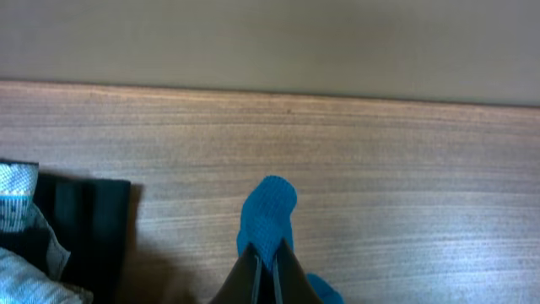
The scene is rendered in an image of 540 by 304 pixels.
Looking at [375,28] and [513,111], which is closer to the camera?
[375,28]

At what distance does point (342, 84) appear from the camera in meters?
0.26

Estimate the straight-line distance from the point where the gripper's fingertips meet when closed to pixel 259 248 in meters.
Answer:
0.01

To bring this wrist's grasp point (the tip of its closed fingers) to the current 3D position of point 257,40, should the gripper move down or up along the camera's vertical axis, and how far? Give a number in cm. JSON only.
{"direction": "up", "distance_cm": 11.5}

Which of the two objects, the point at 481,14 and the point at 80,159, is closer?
the point at 481,14

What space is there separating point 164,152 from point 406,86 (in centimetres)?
23.4

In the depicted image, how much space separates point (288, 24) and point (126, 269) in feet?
0.69

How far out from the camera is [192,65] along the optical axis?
22.3cm

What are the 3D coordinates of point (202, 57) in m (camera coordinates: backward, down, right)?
(-0.215, -0.075, -0.054)

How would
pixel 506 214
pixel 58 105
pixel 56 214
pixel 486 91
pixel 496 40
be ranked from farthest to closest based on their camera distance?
pixel 486 91 → pixel 506 214 → pixel 58 105 → pixel 496 40 → pixel 56 214

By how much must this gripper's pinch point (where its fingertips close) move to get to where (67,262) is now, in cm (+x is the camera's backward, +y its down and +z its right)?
(-7.0, 3.3, -12.3)

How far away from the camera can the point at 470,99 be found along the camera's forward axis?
293 mm

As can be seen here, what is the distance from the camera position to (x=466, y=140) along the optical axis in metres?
0.28

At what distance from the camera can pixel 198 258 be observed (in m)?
0.21

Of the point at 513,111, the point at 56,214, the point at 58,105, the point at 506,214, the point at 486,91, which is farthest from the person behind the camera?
the point at 513,111

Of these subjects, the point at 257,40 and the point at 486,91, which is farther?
the point at 486,91

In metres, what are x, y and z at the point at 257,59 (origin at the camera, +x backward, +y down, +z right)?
(-0.219, -0.075, -0.010)

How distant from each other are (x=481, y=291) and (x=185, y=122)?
11.55 inches

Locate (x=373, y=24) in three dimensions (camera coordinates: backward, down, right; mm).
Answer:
(-189, -89, 72)

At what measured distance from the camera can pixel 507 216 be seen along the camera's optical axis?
0.26 metres

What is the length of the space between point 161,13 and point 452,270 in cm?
30.0

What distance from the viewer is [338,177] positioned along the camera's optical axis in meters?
0.25

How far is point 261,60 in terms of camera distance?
22.1cm

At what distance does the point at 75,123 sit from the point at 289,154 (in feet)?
0.61

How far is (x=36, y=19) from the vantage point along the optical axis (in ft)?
0.57

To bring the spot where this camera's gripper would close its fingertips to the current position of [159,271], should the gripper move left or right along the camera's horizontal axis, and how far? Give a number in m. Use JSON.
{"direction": "left", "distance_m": 0.080}

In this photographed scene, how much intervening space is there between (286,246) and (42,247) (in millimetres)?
166
